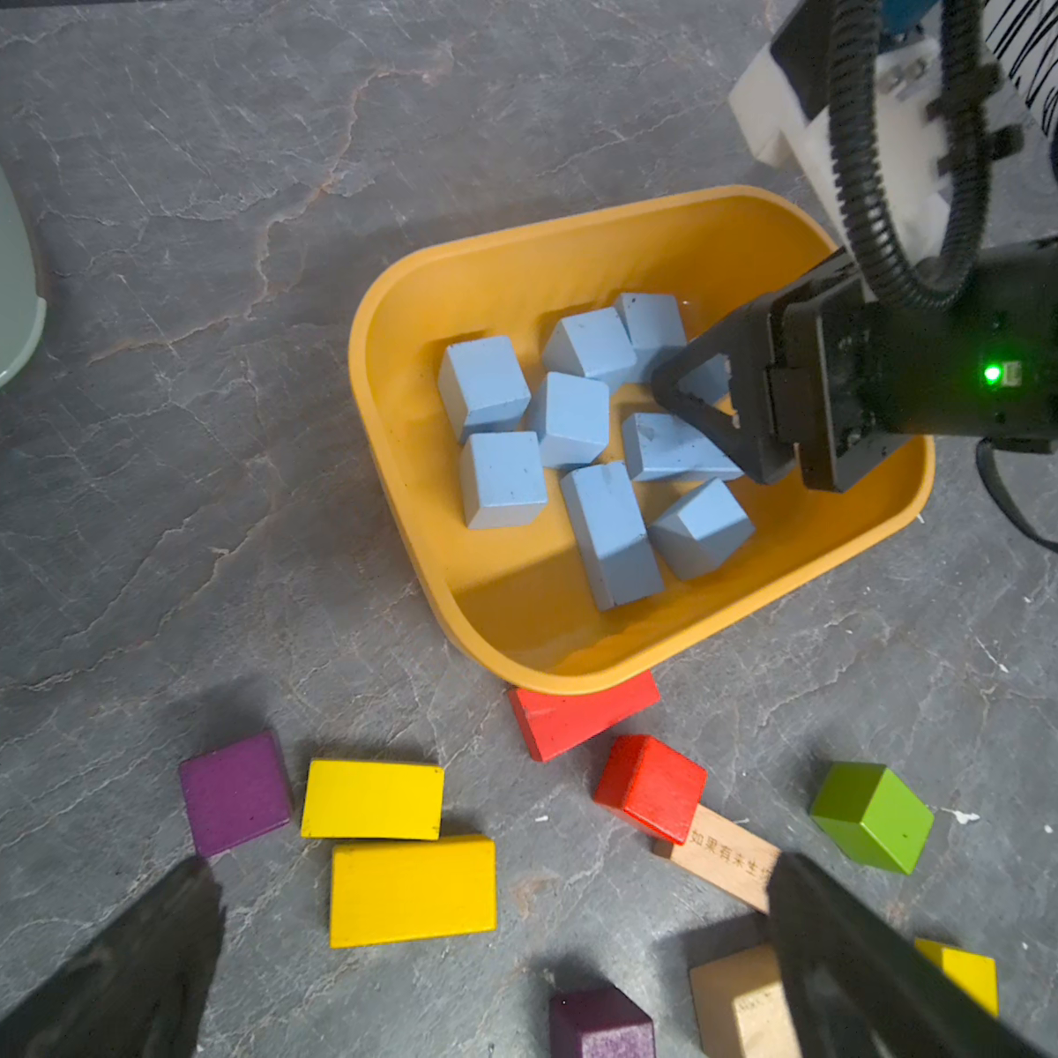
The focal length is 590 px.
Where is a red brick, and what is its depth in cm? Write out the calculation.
Position in the image: (560, 721)
Edge pixels: (520, 727), (653, 678)
Size in pixels = √((653 - 520)² + (727 - 678)²) = 142 px
Real size ≈ 6.2 cm
Distance from the camera = focal length · real size / size in pixels = 590 · 6.2 / 142 = 25.8 cm
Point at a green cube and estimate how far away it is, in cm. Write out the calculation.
Position in the image: (877, 821)
Edge pixels: (852, 859), (895, 773)
Size in pixels = √((895 - 852)² + (859 - 773)²) = 96 px
Real size ≈ 4.2 cm
Distance from the camera = focal length · real size / size in pixels = 590 · 4.2 / 96 = 25.8 cm
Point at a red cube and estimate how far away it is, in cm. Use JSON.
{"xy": [653, 784], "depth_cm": 22.9}
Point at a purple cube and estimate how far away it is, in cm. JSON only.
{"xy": [236, 795], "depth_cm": 19.2}
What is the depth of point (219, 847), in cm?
18.7
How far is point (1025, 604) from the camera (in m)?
0.35
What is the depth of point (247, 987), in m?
0.20
